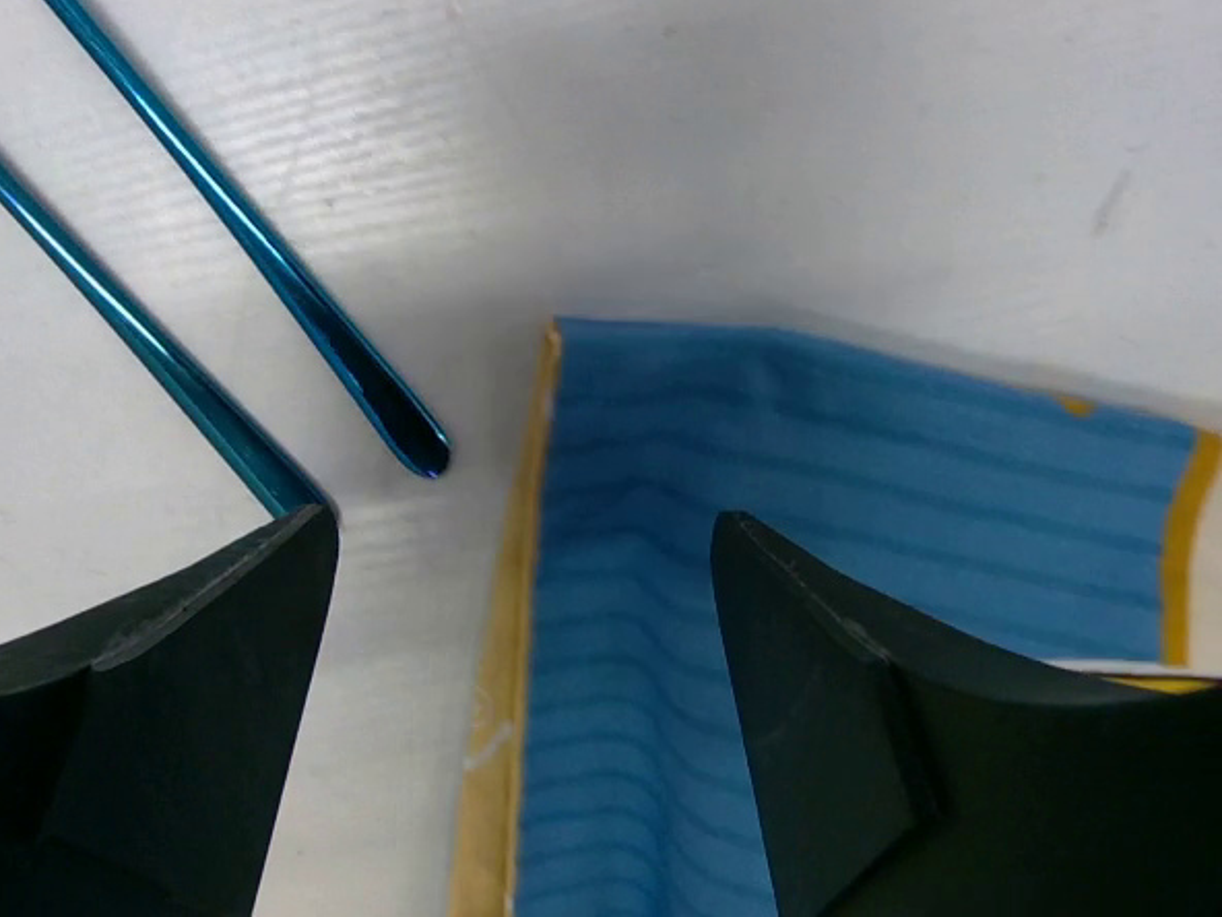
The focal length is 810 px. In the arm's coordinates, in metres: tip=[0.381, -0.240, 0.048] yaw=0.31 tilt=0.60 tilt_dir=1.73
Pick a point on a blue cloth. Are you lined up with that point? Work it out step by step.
Blue cloth: at (1004, 513)
Going straight down, the gripper lands at: (515, 477)
Gap right in the image ≈ 0.108 m
Gap up in the image ≈ -0.009 m
Image right, in the arm's axes = (cos(yaw), sin(yaw)) = (cos(0.31), sin(0.31)) = (0.952, 0.305)
Image up, in the arm's axes = (-sin(yaw), cos(yaw)) = (-0.305, 0.952)
Move = gap right * image right + gap up * image up = 0.108 * (0.952, 0.305) + (-0.009) * (-0.305, 0.952) = (0.106, 0.024) m
Goal = tip + move = (0.381, -0.240) + (0.106, 0.024) = (0.487, -0.216) m
Length of the move = sqrt(0.106^2 + 0.024^2) = 0.109 m
Lined up (within 0.02 m)? 0.109 >= 0.02, so no
